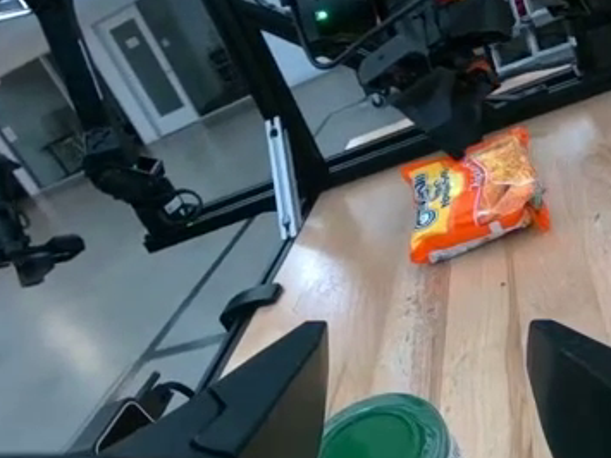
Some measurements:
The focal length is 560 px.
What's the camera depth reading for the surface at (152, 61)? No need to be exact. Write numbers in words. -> Five thousand one hundred fifty-one millimetres.
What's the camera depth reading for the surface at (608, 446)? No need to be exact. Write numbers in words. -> Seventy-one millimetres.
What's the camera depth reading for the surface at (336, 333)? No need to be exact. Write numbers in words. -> Four hundred seven millimetres.
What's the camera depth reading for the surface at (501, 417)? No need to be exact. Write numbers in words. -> Two hundred sixty-four millimetres.
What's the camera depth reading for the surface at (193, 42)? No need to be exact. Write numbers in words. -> Five thousand one hundred twenty-eight millimetres.
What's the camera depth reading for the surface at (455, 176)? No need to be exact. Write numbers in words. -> Four hundred fifty-two millimetres.
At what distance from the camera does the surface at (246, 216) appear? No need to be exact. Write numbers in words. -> Seven hundred sixty-two millimetres.
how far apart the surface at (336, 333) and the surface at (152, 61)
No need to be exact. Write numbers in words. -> Five thousand one hundred seventy-three millimetres.
